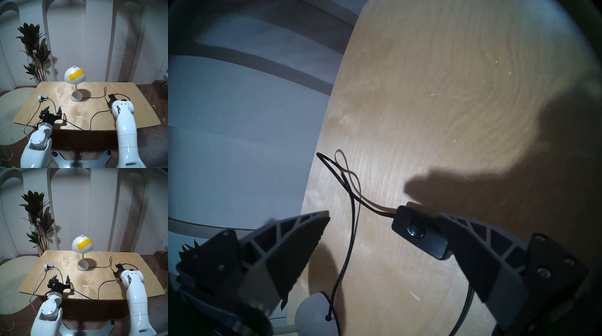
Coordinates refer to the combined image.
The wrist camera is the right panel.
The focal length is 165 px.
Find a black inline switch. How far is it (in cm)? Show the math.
Location: (420, 231)
Edges: (414, 245), (431, 217)
Apparent size = √((431 - 414)² + (245 - 217)²) = 33 px
True size ≈ 2.7 cm
Depth = focal length · true size / apparent size = 165 · 2.7 / 33 = 13.5 cm
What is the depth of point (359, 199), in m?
0.22
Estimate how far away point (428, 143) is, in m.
0.16
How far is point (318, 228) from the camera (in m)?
0.09
